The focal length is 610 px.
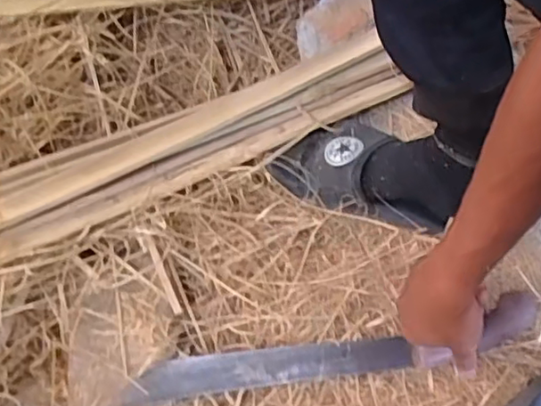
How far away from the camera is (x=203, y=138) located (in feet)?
2.20

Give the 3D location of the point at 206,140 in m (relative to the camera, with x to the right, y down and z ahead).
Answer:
(-0.065, -0.069, 0.671)

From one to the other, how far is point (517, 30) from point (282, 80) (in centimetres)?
31.1

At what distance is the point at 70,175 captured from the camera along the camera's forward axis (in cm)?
65.8

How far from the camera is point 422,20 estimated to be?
1.651 feet

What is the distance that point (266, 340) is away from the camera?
0.64 meters

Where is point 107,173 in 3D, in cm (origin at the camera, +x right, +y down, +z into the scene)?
(-16.0, -3.3, 65.6)

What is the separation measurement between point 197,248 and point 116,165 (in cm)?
11.9

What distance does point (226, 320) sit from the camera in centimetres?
64.5

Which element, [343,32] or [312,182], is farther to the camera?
[343,32]

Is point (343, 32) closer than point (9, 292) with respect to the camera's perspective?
No

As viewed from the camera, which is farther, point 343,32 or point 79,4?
point 343,32

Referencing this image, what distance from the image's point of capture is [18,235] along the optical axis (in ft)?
2.12

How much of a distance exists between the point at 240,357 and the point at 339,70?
1.059 ft

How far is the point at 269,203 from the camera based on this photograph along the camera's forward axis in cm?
69.6

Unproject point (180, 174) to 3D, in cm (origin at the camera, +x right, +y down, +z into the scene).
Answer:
(-9.0, -3.2, 66.9)

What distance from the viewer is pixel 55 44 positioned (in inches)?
25.19

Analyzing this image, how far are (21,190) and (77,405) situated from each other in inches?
8.44

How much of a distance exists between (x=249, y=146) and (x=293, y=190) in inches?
2.71

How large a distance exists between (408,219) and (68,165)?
35.5 cm

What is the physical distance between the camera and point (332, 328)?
62.6cm
